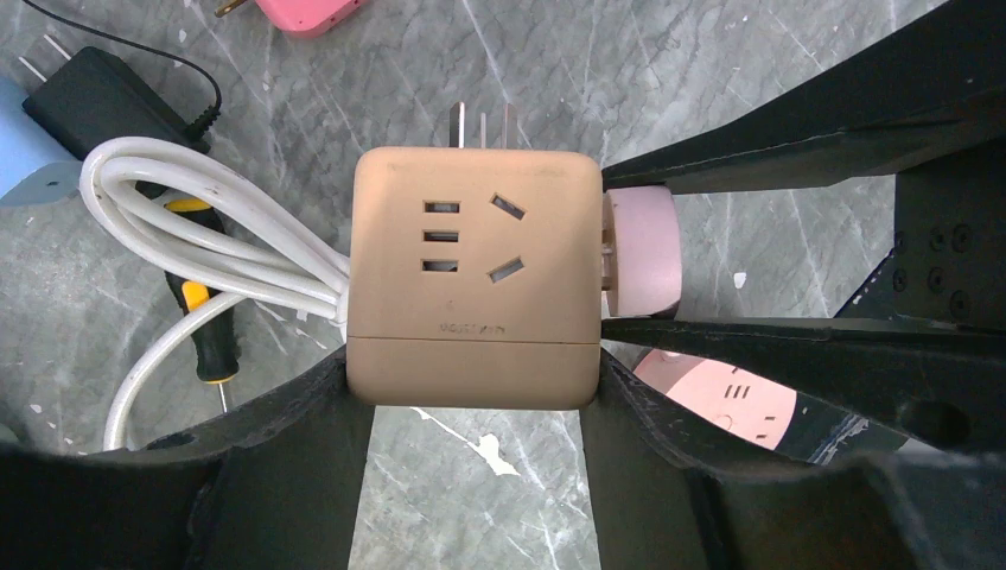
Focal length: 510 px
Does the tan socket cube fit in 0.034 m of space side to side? no
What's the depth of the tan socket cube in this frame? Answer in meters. about 0.112 m
